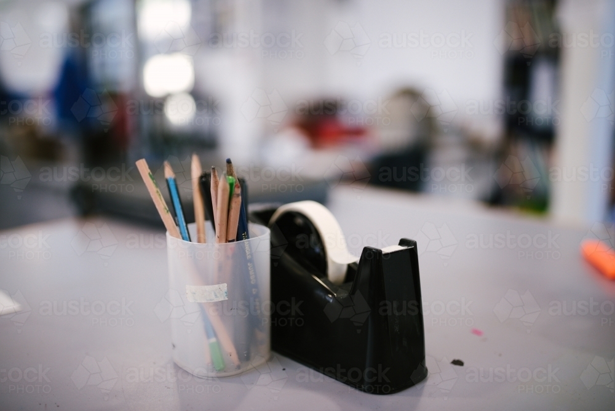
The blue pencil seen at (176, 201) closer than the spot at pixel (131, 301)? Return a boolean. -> True
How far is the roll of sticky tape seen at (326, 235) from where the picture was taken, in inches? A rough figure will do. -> 22in, roughly.
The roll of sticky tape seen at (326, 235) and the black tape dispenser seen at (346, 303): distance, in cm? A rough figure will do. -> roughly 6cm
